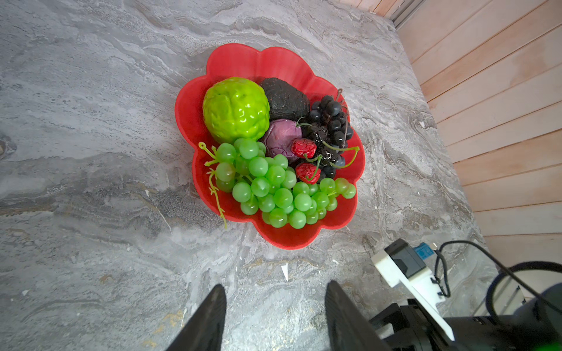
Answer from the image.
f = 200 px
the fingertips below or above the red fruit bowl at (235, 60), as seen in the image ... below
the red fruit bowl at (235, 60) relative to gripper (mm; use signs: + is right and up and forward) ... [-47, +103, +224]
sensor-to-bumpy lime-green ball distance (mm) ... 197
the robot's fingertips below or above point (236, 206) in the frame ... below
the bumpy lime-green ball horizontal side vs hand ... left
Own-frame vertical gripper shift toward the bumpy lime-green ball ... up
